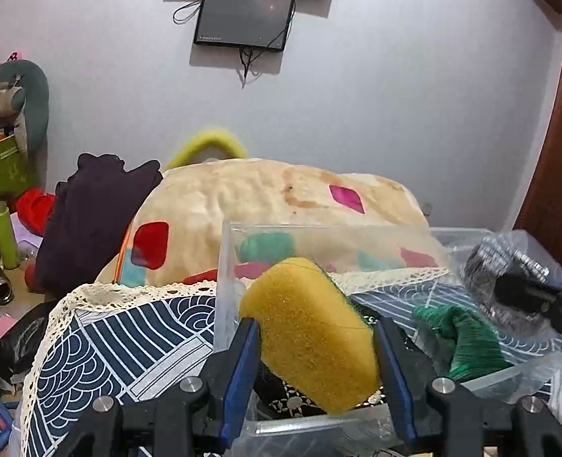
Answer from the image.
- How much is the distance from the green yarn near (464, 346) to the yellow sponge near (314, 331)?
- Roughly 14.1 cm
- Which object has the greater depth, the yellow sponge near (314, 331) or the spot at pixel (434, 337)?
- The spot at pixel (434, 337)
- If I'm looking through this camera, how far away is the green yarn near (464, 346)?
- Roughly 17.6 cm
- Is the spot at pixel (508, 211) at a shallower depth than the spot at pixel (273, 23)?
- No
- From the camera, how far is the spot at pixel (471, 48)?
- Roughly 130.5 cm
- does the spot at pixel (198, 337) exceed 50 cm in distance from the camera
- No
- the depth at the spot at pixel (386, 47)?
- Roughly 128.7 cm
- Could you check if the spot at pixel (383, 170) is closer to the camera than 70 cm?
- No
